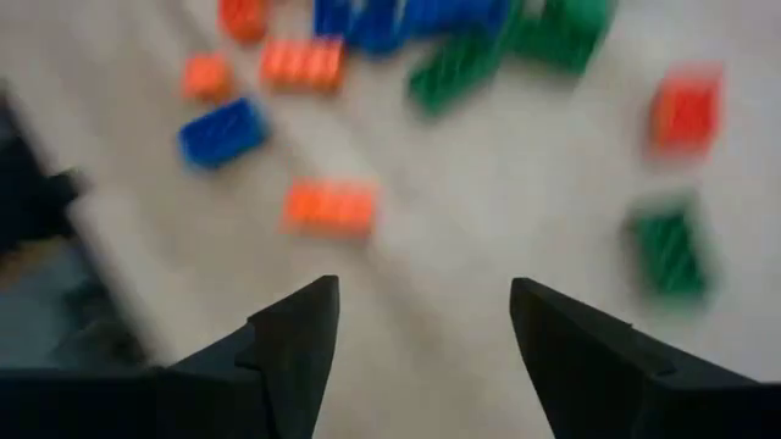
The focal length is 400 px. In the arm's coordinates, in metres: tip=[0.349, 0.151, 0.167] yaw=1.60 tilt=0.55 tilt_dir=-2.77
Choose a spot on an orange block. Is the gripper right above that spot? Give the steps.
Orange block: pixel (330, 205)
Where the gripper would land: (456, 285)
Gap right in the image ≈ -0.086 m
Gap up in the image ≈ 0.056 m
Image right, in the arm's axes = (cos(yaw), sin(yaw)) = (cos(1.60), sin(1.60)) = (-0.029, 1.000)
Image up, in the arm's axes = (-sin(yaw), cos(yaw)) = (-1.000, -0.029)
Move = gap right × image right + gap up × image up = -0.086 × (-0.029, 1.000) + 0.056 × (-1.000, -0.029) = (-0.054, -0.088) m
Target = tip + move = (0.349, 0.151) + (-0.054, -0.088) = (0.295, 0.063) m
Distance to move = √((-0.054)² + (-0.088)²) = 0.103 m
Lined up (within 0.02 m)? 0.103 ≥ 0.02, so no
